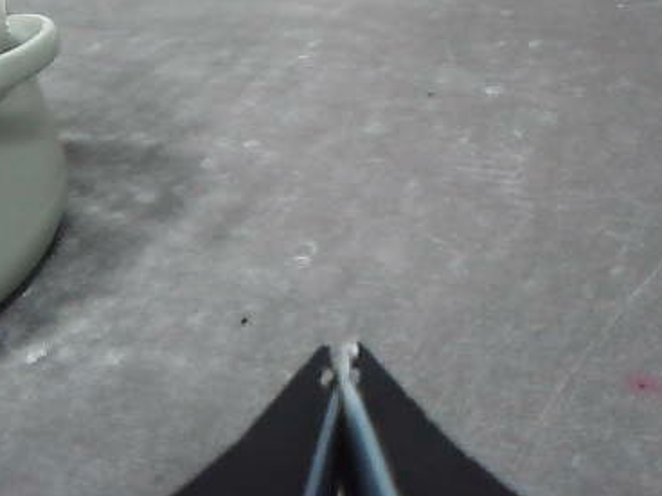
**Question:** Depth to the surface at (535,112), please. (Unit: cm) A rough figure will do. Just the number.
**Answer:** 48

**Question:** Which is the more faraway one, the surface at (349,126) or the surface at (553,331)?
**Answer:** surface at (349,126)

**Question:** Which sits further from the lens, the surface at (486,423) or the surface at (164,38)?
**Answer:** surface at (164,38)

